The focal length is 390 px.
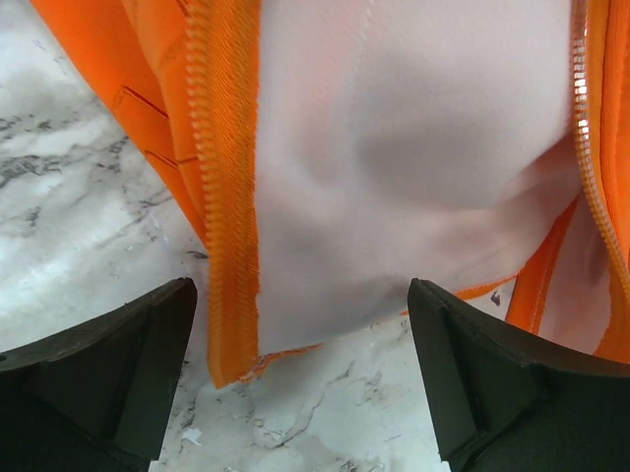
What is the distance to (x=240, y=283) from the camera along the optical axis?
0.382 feet

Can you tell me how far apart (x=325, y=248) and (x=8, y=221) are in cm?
12.3

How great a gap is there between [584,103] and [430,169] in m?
0.050

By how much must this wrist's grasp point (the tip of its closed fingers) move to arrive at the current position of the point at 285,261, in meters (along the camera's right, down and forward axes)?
(-0.004, -0.012, -0.024)

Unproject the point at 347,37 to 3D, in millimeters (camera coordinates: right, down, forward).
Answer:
(8, -54, 102)

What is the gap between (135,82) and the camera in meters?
0.144

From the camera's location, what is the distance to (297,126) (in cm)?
10.8

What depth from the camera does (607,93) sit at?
0.116 m

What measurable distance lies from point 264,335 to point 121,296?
0.224 feet

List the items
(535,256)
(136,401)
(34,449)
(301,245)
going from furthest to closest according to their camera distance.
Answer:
(535,256) → (301,245) → (136,401) → (34,449)

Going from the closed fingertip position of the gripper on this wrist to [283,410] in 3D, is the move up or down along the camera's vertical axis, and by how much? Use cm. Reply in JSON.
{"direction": "down", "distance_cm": 6.1}

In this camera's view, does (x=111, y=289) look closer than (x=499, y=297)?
Yes

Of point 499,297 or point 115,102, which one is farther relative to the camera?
point 499,297

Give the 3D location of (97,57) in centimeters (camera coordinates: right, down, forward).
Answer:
(-8.1, -6.7, 14.0)

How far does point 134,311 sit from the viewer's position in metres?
0.106

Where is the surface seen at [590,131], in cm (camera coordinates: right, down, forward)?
(8.6, -3.5, 12.0)

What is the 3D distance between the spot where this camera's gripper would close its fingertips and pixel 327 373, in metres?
0.060

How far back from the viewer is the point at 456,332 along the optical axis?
0.100 metres

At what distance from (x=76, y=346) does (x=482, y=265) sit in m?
0.160

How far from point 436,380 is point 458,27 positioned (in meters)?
0.103

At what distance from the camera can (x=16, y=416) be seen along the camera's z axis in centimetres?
6.2

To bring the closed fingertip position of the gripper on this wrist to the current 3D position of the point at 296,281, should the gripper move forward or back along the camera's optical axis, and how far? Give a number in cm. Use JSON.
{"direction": "back", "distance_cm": 1.9}

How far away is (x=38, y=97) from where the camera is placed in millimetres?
149

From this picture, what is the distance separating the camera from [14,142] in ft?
0.481

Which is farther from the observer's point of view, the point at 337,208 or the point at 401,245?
the point at 401,245

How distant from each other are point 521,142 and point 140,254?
5.89 inches

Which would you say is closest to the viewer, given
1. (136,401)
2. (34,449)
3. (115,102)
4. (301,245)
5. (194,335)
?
(34,449)
